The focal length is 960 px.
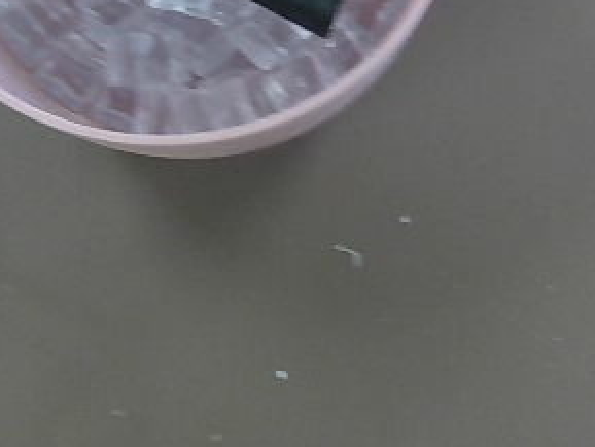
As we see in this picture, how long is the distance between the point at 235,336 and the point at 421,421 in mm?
82

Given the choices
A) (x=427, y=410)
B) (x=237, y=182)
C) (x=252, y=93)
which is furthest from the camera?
(x=237, y=182)

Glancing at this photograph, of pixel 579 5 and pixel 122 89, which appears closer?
pixel 122 89

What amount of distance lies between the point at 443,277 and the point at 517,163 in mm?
58

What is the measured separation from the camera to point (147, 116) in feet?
1.169

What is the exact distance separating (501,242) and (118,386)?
167 millimetres

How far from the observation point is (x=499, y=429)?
37.8 centimetres

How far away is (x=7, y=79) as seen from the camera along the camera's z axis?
0.338 m

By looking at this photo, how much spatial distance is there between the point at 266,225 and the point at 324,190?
0.094ft

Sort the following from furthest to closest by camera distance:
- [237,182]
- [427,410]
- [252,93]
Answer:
[237,182], [427,410], [252,93]

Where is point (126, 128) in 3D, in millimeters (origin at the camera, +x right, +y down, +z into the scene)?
(-63, -35, 355)

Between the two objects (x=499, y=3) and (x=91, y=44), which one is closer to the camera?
(x=91, y=44)

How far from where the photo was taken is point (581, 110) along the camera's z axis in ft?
1.327

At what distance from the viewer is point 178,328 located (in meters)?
0.401

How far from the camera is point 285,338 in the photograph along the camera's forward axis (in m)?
0.396

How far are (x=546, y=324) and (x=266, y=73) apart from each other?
151 mm

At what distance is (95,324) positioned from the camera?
0.405 meters

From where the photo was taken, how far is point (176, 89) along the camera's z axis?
0.359m

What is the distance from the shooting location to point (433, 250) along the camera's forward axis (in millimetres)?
397

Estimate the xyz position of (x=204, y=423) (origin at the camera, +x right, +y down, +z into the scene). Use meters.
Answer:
(-0.037, 0.079, 0.391)

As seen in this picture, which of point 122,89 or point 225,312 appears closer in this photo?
point 122,89

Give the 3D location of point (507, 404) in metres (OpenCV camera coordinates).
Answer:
(0.083, 0.072, 0.380)

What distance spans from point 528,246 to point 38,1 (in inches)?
8.55
